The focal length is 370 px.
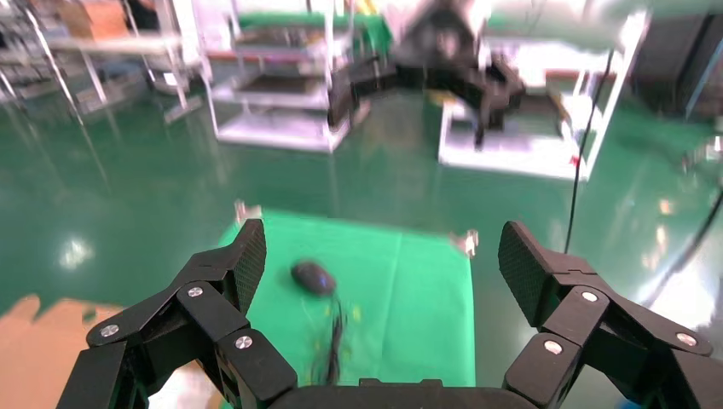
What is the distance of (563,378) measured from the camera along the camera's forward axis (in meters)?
0.08

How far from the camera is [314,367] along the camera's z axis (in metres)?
0.55

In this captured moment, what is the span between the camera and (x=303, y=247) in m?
0.76

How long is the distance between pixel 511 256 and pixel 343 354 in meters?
0.48

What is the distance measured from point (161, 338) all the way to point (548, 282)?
0.12 metres

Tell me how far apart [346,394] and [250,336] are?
3.0cm

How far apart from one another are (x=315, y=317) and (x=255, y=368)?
1.884ft

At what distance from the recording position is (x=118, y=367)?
8.0 centimetres

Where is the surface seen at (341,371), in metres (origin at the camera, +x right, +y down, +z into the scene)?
(-0.031, 0.242, 0.551)

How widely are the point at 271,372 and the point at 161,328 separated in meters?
0.04

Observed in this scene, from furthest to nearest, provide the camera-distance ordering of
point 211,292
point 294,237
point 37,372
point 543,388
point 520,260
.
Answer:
point 294,237
point 37,372
point 520,260
point 211,292
point 543,388

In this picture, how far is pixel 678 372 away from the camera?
8.3 centimetres

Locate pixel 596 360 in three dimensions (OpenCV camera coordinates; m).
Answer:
(0.067, 0.044, 0.105)

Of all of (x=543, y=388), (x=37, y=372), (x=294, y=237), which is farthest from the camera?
(x=294, y=237)

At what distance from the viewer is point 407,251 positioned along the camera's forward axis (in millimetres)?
754

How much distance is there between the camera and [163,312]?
102mm

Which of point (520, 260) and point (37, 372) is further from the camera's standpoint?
point (37, 372)

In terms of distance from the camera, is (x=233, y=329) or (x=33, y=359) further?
(x=33, y=359)

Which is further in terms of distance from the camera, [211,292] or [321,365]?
[321,365]

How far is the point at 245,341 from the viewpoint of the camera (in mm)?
86

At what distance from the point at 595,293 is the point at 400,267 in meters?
0.62

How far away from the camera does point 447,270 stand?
2.342 ft

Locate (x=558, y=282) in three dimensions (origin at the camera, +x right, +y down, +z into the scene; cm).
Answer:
(6.1, 2.3, 11.5)
